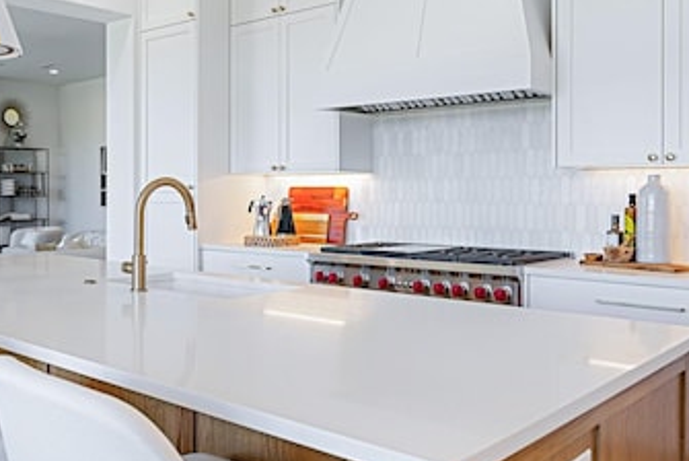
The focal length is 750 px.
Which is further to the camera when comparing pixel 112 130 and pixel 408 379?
pixel 112 130

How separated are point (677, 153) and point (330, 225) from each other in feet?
6.67

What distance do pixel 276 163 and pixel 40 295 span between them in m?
2.58

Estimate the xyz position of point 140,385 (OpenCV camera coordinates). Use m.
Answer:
(-0.33, 0.25, 1.19)

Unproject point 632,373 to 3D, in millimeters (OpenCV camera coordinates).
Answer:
(469, 235, 1345)

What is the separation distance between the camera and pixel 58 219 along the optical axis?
10.4 meters

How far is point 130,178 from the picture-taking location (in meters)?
4.86

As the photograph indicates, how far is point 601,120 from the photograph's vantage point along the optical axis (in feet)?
10.9

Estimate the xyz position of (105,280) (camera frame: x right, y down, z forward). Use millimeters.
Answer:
(-784, 166, 2381)

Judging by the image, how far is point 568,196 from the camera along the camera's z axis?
12.5ft

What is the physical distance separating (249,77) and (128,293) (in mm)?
2727

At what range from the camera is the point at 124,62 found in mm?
4799

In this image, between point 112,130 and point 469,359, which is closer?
point 469,359

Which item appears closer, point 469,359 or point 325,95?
point 469,359

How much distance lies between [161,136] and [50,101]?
6.74m

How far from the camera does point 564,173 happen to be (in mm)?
3822

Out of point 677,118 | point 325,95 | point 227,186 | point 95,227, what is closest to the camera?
point 677,118

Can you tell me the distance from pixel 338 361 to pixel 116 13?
3942 mm

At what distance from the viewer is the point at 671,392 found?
5.48 ft

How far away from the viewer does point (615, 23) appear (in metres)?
3.27

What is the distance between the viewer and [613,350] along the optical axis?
4.94ft

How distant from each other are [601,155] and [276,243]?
1856 millimetres

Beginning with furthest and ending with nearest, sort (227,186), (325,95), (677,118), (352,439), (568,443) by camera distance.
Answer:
(227,186)
(325,95)
(677,118)
(568,443)
(352,439)
